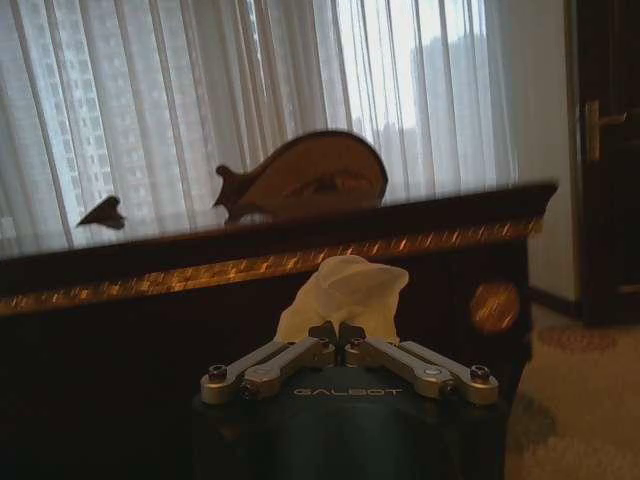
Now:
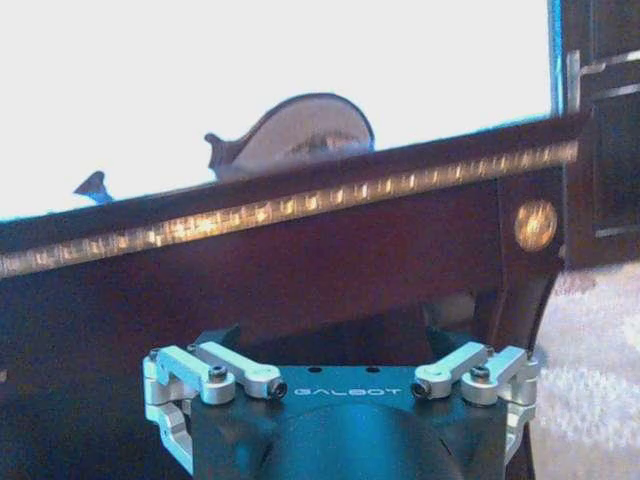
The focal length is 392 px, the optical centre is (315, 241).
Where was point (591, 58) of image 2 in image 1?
[611, 109]
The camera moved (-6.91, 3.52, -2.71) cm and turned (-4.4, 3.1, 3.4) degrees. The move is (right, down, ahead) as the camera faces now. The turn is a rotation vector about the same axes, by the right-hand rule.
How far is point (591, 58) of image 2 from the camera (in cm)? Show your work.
Same point in image 1: (611, 109)
Lens distortion: small
With the camera's turn undone = (611, 109) rotated by (4.4, -3.1, -3.4) degrees = (578, 64)
Disparity in x = 578 - 591 = -13 px
Pixels from centre = 578 - 315 = 263 px
Depth = (focal length * move right - pixels from centre * move ahead) / disparity = (392 * (-6.91) - 263 * (-2.71)) / (-13) = (-2708.72 - (-712.73)) / (-13) = -1995.99 / (-13) = 153.5 cm
